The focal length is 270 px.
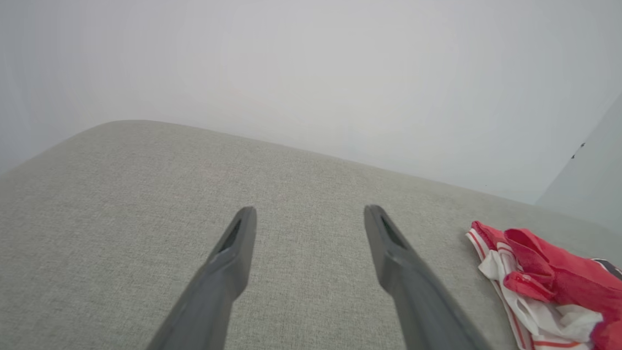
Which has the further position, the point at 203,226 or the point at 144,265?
the point at 203,226

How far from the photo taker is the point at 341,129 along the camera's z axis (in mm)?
618

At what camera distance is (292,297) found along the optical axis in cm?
21.6

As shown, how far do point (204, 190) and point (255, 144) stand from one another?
147mm

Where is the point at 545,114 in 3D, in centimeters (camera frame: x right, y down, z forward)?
(54.6, -14.0, 60.5)

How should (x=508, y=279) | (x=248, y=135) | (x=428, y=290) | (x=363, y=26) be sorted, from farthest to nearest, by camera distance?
(x=248, y=135) → (x=363, y=26) → (x=508, y=279) → (x=428, y=290)

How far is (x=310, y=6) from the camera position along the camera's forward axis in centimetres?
49.2

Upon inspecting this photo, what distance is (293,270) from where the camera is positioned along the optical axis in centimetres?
23.6

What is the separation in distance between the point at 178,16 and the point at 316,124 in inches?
13.42

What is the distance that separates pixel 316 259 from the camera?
0.826 ft

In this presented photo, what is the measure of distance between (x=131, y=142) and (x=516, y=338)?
493 mm

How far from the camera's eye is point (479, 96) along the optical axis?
58.3 cm

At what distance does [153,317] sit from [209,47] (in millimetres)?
501

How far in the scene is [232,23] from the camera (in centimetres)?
50.6

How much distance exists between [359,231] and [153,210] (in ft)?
0.70

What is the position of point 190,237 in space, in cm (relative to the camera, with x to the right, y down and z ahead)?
(-11.0, 5.7, 24.5)

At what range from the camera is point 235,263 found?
73 millimetres

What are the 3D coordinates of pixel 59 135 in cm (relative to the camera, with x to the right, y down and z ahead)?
(-59.0, -9.3, 61.0)

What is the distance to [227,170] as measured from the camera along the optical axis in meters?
0.35

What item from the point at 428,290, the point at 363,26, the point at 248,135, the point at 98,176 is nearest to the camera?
the point at 428,290

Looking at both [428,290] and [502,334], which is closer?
[428,290]

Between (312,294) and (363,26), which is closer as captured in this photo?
(312,294)

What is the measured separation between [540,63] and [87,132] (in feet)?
2.77
